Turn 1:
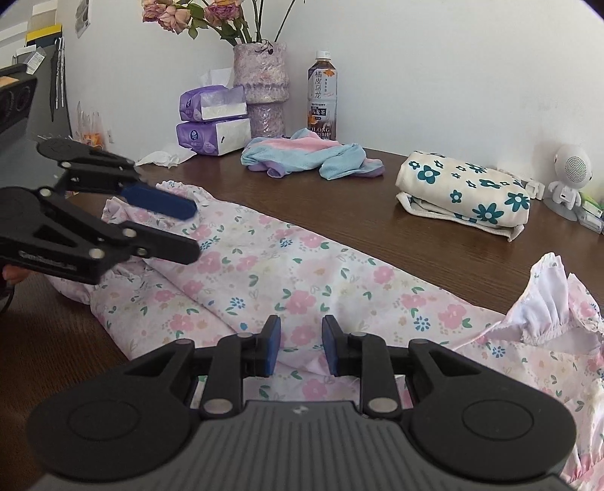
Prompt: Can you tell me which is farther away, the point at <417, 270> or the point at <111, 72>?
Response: The point at <111, 72>.

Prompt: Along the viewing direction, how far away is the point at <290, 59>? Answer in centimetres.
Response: About 55.6 centimeters.

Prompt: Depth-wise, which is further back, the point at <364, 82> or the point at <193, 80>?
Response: The point at <193, 80>.

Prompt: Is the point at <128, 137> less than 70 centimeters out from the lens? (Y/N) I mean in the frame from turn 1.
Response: N.

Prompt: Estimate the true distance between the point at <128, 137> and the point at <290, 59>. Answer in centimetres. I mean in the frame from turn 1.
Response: About 106.4 centimeters.

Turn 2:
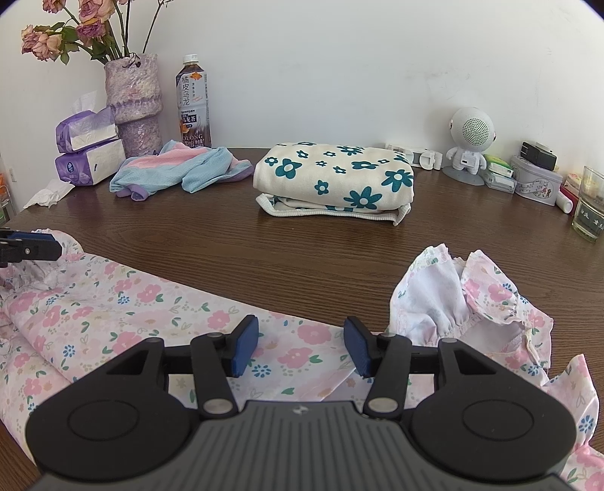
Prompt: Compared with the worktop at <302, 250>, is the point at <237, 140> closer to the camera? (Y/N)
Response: N.

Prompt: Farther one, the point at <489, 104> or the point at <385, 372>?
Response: The point at <489, 104>.

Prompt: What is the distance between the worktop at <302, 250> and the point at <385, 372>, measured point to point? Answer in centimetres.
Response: About 18.0 centimeters.

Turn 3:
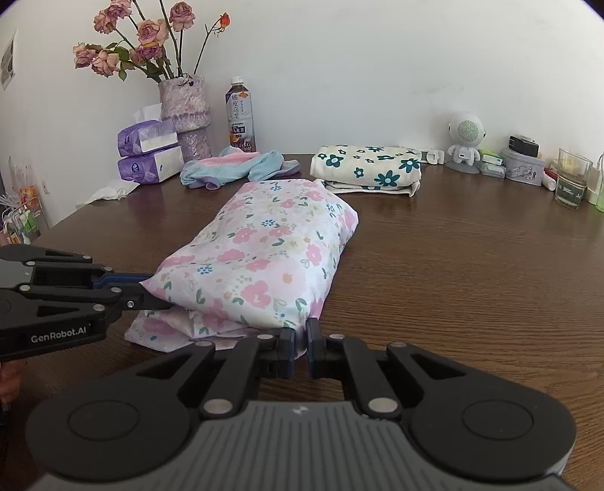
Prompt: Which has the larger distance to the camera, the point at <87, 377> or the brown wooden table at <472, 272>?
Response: The brown wooden table at <472, 272>.

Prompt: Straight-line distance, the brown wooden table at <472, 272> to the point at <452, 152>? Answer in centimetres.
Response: About 43.3 centimeters.

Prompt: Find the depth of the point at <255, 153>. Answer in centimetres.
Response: About 56.1 centimeters.

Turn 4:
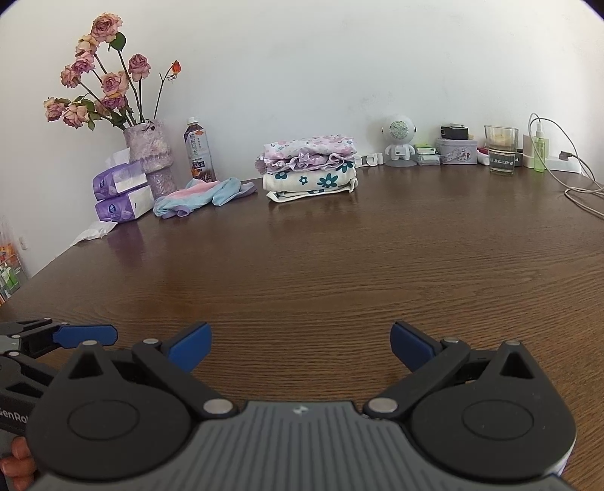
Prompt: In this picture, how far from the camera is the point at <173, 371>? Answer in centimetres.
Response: About 6.8 centimeters.

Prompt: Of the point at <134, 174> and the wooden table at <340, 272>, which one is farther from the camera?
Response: The point at <134, 174>.

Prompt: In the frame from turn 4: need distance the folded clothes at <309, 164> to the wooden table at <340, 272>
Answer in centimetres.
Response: About 29.7 centimeters.

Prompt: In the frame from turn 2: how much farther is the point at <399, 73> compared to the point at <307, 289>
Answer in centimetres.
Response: About 20.3 centimeters.

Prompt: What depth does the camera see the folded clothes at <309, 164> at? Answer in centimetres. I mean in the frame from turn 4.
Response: About 49.6 centimeters.

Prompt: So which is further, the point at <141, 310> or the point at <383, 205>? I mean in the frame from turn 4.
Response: The point at <383, 205>.

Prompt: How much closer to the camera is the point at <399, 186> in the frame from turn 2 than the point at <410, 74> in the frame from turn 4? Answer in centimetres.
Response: 33.4 centimeters.

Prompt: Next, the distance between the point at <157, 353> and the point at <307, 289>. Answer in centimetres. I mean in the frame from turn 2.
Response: About 13.7 centimeters.

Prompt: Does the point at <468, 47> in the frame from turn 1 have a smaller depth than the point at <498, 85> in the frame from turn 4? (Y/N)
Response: Y.

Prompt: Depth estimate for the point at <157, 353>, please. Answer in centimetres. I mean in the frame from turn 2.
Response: About 7.5 centimeters.

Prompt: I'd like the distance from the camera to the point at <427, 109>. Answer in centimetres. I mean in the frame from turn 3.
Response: About 54.4 centimeters.

